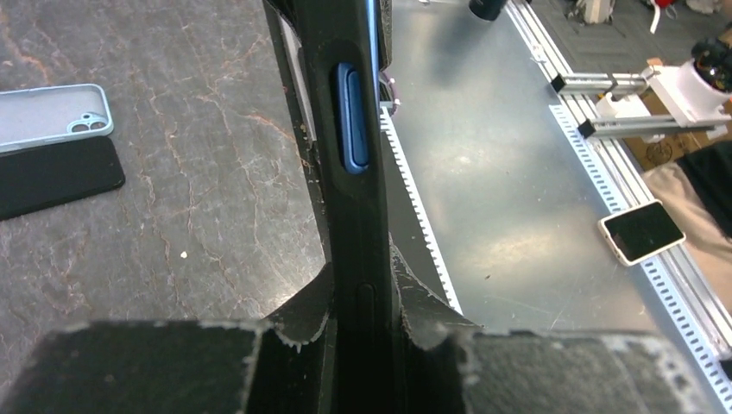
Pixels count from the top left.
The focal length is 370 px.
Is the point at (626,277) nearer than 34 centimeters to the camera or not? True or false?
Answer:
false
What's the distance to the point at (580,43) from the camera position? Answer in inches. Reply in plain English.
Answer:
The estimated depth of the point at (580,43) from the camera is 99 inches.
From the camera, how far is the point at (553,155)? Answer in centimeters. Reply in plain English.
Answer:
Measured from the camera, the point at (553,155) is 64 centimeters away.
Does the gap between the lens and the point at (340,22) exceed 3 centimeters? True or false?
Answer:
true
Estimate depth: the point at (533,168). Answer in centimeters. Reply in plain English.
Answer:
In camera coordinates, the point at (533,168) has a depth of 61 centimeters.
